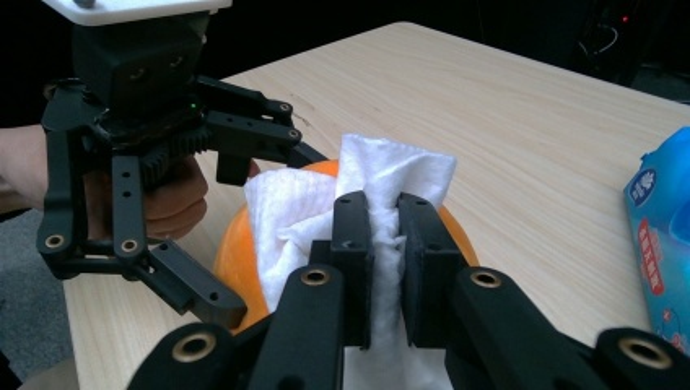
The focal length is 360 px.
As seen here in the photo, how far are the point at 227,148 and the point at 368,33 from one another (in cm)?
52.1

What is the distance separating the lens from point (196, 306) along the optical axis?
0.132 m

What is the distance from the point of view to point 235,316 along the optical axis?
12.8 centimetres

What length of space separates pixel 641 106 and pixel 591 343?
1.068 feet

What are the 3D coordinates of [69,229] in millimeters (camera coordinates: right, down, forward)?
(-102, 13, 130)

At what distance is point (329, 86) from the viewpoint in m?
0.477

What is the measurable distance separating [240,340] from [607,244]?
0.951ft

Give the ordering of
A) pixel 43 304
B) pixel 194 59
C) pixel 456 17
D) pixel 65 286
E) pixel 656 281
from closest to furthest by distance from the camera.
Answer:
pixel 194 59 < pixel 656 281 < pixel 65 286 < pixel 43 304 < pixel 456 17

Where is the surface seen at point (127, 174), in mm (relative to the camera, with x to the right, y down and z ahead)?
(-93, -9, 151)

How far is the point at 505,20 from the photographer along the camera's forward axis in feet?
4.492

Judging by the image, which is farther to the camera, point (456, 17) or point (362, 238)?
point (456, 17)

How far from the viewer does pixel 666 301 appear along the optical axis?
19.4 centimetres

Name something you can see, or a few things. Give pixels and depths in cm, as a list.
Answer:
- toy [236, 262]: 12.4 cm
- wipe [391, 173]: 11.0 cm

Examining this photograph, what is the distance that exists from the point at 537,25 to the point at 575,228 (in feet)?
4.578

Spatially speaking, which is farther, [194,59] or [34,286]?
[34,286]

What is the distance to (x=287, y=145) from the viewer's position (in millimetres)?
190

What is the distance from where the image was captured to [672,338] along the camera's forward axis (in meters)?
0.184

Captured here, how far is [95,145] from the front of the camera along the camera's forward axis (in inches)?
6.18
